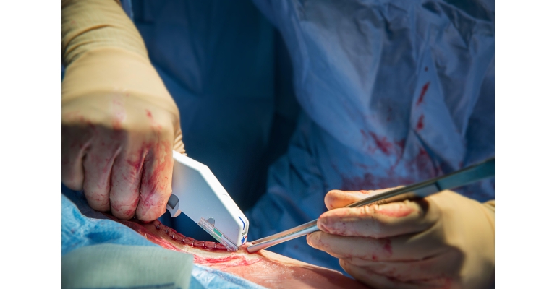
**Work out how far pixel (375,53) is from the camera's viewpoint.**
The camera is 43.3cm from pixel (375,53).

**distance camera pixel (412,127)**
I'd say 45.5cm.

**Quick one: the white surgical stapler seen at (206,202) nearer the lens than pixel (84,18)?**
yes

